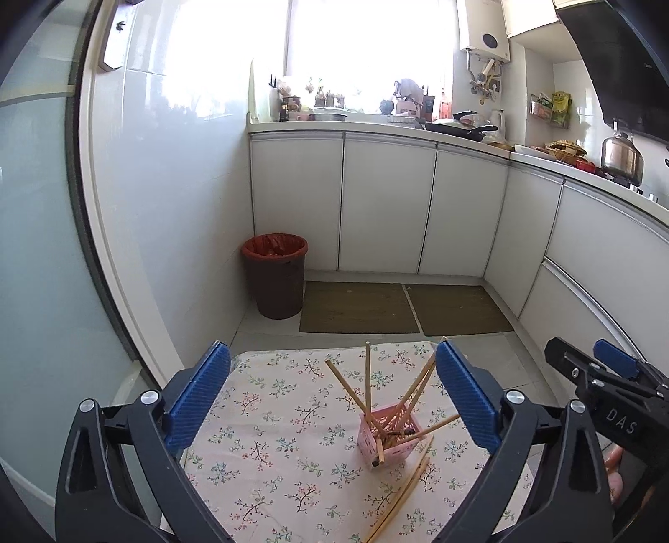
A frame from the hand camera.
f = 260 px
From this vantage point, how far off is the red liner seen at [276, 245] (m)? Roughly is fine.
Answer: 1.12 m
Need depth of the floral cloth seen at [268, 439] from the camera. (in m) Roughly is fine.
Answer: 0.38 m
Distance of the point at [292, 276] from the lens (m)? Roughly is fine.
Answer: 0.99 m
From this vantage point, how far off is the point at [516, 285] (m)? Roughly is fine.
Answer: 0.97 m
